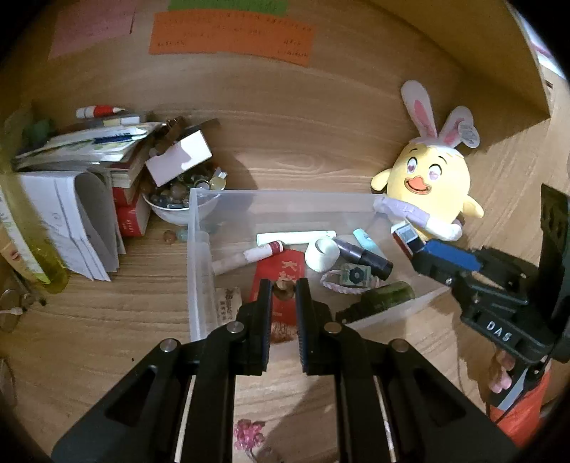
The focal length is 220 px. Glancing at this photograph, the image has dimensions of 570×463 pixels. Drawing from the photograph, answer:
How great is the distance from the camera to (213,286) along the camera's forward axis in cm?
21.0

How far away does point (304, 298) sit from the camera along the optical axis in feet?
0.325

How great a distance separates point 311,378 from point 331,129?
1.077ft

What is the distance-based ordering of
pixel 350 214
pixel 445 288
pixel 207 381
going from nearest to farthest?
pixel 207 381 → pixel 445 288 → pixel 350 214

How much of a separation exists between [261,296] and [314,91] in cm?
28.0

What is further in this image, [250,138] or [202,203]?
[250,138]

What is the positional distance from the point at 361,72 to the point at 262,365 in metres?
0.355

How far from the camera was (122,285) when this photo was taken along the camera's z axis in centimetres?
18.4

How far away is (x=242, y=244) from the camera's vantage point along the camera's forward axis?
263 mm

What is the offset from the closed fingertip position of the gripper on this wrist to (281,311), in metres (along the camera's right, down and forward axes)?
(-0.003, 0.036, 0.054)

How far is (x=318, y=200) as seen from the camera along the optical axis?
254mm

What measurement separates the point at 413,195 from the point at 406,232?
0.514ft

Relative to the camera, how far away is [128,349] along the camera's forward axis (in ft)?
0.461

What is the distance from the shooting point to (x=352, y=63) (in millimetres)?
236

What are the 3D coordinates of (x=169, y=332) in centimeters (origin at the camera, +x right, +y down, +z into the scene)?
(-10.8, 9.6, 16.8)

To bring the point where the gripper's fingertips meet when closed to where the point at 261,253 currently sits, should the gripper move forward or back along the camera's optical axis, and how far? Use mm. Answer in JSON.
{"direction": "forward", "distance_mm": 107}

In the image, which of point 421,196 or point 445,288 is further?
point 421,196

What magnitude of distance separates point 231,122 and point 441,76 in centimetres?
39.4

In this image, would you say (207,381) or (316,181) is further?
(316,181)

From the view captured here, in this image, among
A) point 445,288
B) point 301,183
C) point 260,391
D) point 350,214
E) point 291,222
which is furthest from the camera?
point 301,183

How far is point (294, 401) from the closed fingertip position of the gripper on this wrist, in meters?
0.115

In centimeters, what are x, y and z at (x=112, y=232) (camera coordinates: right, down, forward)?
(-18.5, 0.2, 18.1)

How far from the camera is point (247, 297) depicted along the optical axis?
210 millimetres

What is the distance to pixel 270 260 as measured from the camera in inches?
9.70

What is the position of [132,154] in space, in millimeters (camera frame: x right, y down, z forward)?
(-156, -78, 175)

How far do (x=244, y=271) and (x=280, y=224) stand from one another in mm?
73

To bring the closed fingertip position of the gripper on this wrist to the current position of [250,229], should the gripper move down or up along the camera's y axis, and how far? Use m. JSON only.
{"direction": "up", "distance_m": 0.036}
